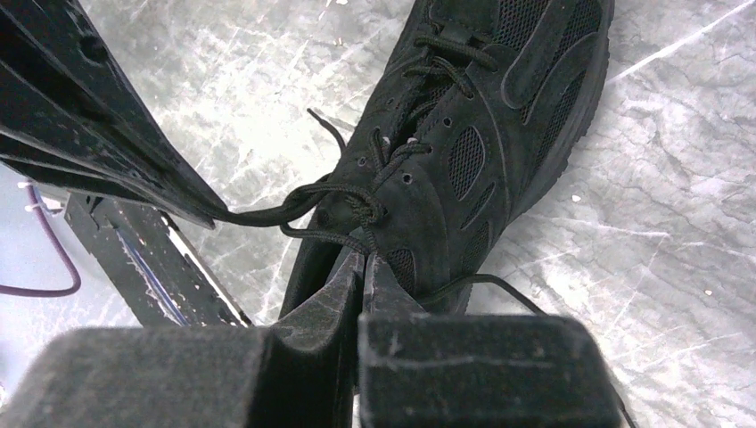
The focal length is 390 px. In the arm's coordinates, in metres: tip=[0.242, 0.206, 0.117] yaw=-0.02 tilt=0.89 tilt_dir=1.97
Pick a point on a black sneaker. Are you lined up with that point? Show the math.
Black sneaker: pixel (473, 124)
Spot straight below the gripper: (454, 229)
Gap right in the picture ~ 0.031 m
Gap up in the picture ~ 0.055 m
Picture right, in the arm's axes = (cos(yaw), sin(yaw)) = (cos(-0.02), sin(-0.02)) = (1.000, -0.020)
Picture up, in the arm's axes = (-sin(yaw), cos(yaw)) = (0.020, 1.000)
Move = gap right * picture right + gap up * picture up = 0.031 * (1.000, -0.020) + 0.055 * (0.020, 1.000) = (0.032, 0.054) m
New position = tip + move = (0.242, 0.206) + (0.032, 0.054) = (0.274, 0.260) m
Distance to move = sqrt(0.032**2 + 0.054**2) = 0.063 m
Lined up (within 0.02 m)? 0.063 >= 0.02, so no
